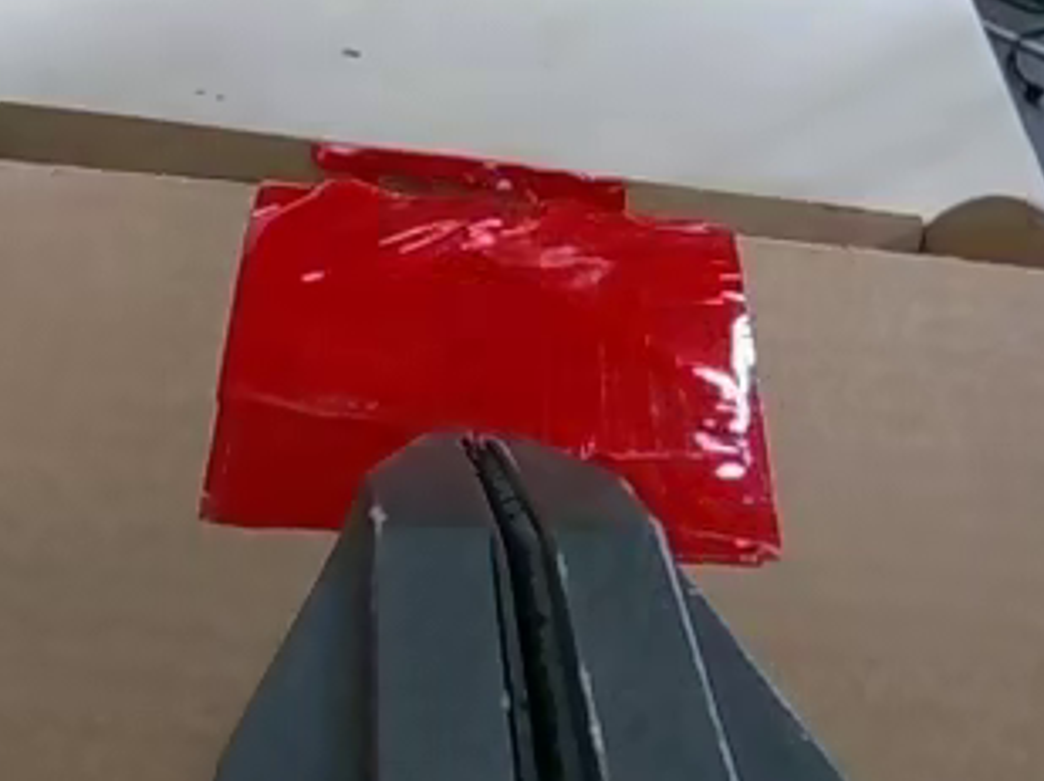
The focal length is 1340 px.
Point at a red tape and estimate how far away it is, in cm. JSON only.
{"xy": [576, 326], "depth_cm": 11.8}
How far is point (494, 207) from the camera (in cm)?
12.4
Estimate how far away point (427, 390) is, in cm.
11.3
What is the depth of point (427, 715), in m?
0.063
